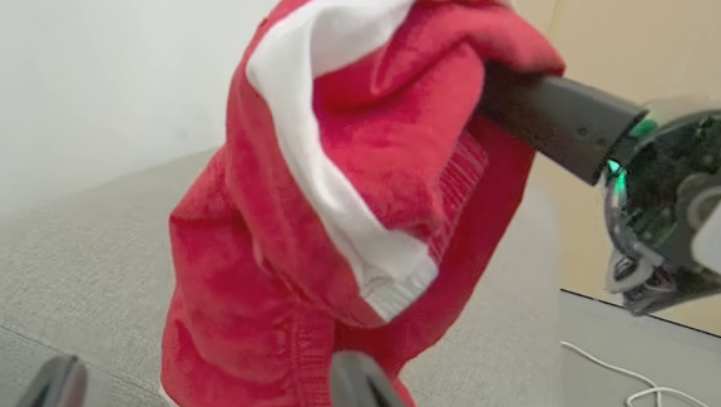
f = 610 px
- Quick one: depth of the seat at (x=68, y=298)? (Unit: cm) Just the number.
= 42.2
- So which is further, the garment at (x=342, y=197) or the spot at (x=65, y=11)?
= spot at (x=65, y=11)
- Which is the more distant of the spot at (x=364, y=172) and the spot at (x=499, y=15)?
= spot at (x=499, y=15)
- Depth of the spot at (x=85, y=135) from the viewer? (Unit: cm) Just the number.
= 96.6
- I need to know which of the spot at (x=572, y=303) and the spot at (x=638, y=170) is farther from the camera.
= spot at (x=572, y=303)
- Guess how far the spot at (x=59, y=153) is from the lens. (Unit: cm) Just the number.
= 90.7
- What's the spatial distance between the seat at (x=68, y=298) and the garment at (x=342, y=197)? (Unit: cm) Just the number.
= 34.4
